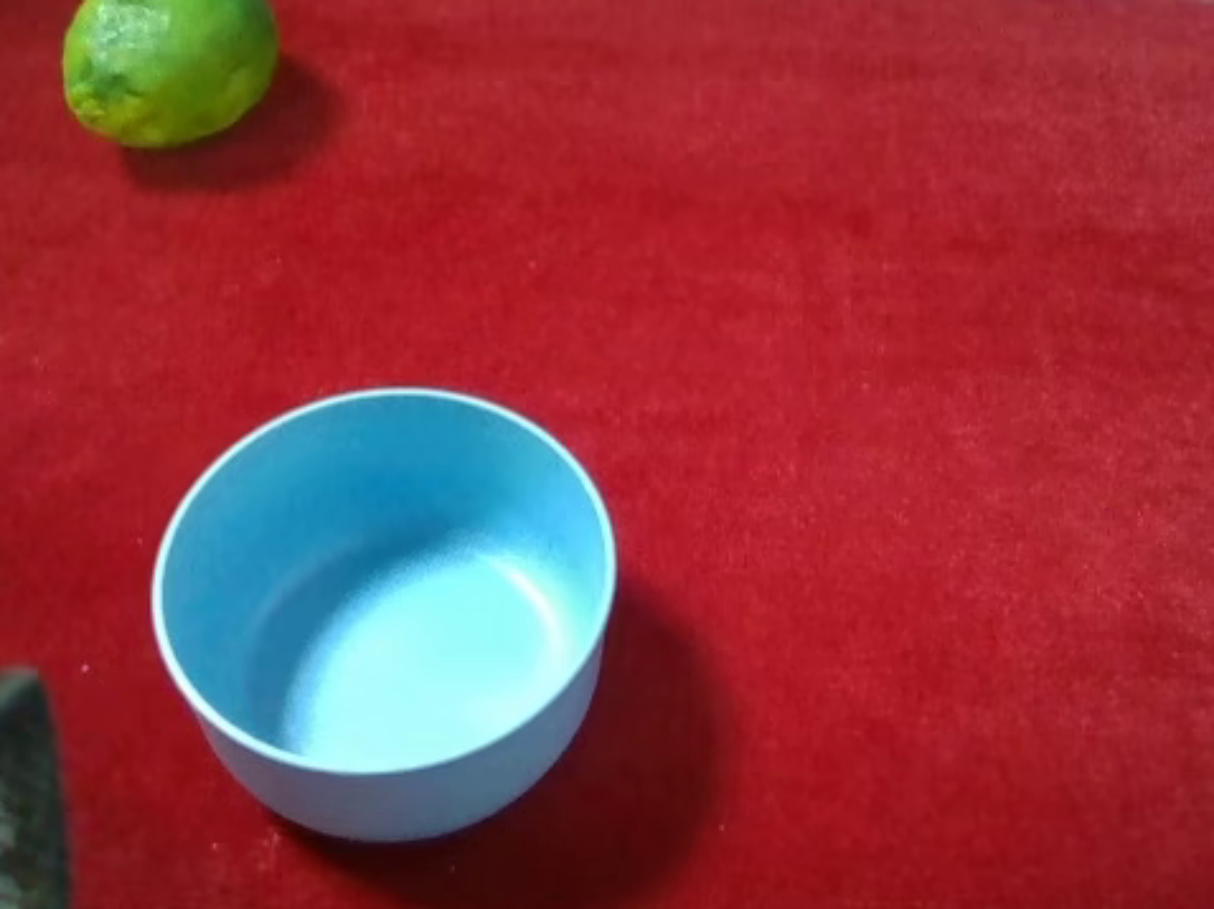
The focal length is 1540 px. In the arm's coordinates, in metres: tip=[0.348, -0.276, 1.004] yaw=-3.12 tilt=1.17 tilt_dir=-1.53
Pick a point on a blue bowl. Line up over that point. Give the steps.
Blue bowl: pixel (204, 544)
Spot straight below the gripper: below the picture
Gap right in the picture ≈ -0.109 m
Gap up in the picture ≈ 0.187 m
Picture right, in the arm's axes = (cos(yaw), sin(yaw)) = (cos(-3.12), sin(-3.12)) = (-1.000, -0.022)
Picture up, in the arm's axes = (-sin(yaw), cos(yaw)) = (0.022, -1.000)
Move = gap right × picture right + gap up × picture up = -0.109 × (-1.000, -0.022) + 0.187 × (0.022, -1.000) = (0.113, -0.185) m
New position = tip + move = (0.348, -0.276) + (0.113, -0.185) = (0.461, -0.461) m
Distance to move = √(0.113² + (-0.185)²) = 0.217 m
Lined up before moving (within 0.02 m)? 0.217 ≥ 0.02, so no
